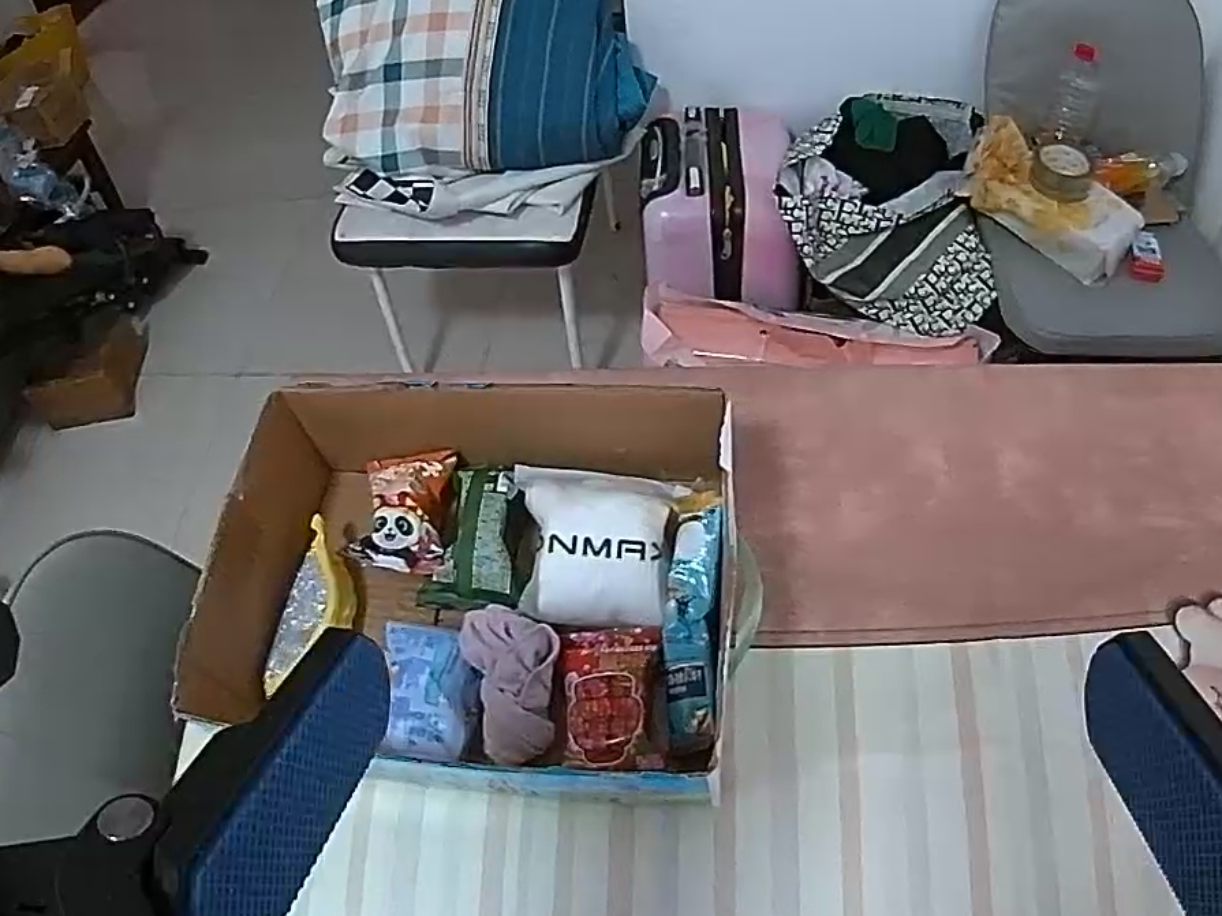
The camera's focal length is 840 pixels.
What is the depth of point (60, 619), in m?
0.455
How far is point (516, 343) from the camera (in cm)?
169.2
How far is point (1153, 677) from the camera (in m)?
0.096
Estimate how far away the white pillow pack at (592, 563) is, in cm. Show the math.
Actual size ~ 10.5 cm
Edges: (587, 626), (600, 474)
Apparent size = sqrt((600 - 587)**2 + (626 - 474)**2) = 153 px
Distance from the camera = focal length * actual size / apparent size = 840 * 10.5 / 153 = 57.6 cm
